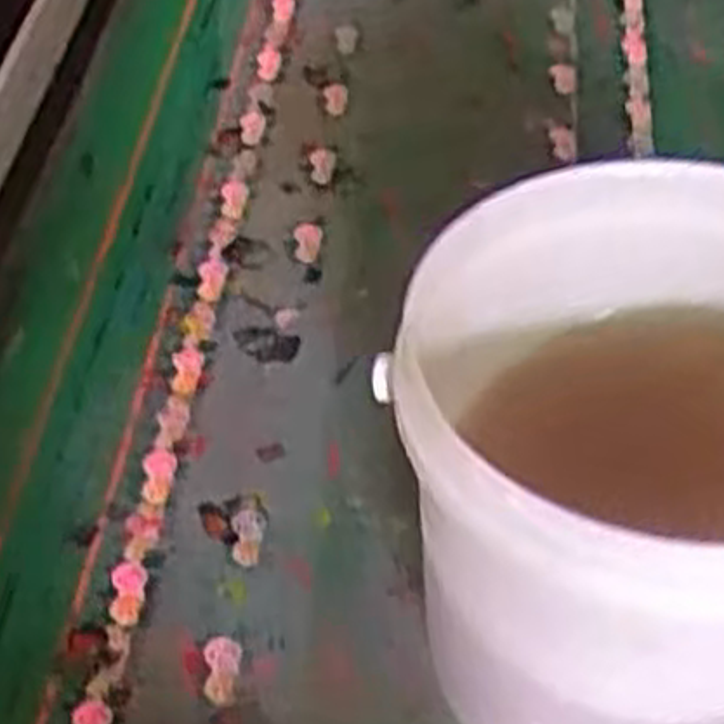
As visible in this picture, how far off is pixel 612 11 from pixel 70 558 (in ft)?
2.059

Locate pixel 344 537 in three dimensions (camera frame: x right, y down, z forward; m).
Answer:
(-0.009, 0.086, 0.640)

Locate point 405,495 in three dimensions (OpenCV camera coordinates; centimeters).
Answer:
(2.2, 6.7, 65.2)

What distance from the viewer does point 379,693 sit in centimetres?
57.3

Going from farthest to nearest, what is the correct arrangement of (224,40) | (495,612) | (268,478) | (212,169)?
(224,40) → (212,169) → (268,478) → (495,612)

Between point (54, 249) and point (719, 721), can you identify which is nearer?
point (719, 721)

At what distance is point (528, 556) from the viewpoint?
420 mm

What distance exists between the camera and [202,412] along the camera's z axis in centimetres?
71.0

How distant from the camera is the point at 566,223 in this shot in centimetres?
53.0

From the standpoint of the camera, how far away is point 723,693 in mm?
449

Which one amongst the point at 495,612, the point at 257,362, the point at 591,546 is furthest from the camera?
the point at 257,362

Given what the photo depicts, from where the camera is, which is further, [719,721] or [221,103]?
[221,103]

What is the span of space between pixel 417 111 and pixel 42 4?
0.975ft

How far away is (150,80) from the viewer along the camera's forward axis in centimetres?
97.9

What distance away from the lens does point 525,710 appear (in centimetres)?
48.9

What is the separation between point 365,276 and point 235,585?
23.5cm

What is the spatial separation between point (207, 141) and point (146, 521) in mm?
341

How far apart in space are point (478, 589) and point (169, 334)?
0.339 meters

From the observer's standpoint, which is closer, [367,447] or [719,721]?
[719,721]

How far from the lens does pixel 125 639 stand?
1.934 ft

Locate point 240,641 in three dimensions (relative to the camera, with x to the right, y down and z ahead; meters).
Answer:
(-0.056, 0.129, 0.598)

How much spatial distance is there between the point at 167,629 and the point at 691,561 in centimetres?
28.6

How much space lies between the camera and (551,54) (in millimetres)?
957
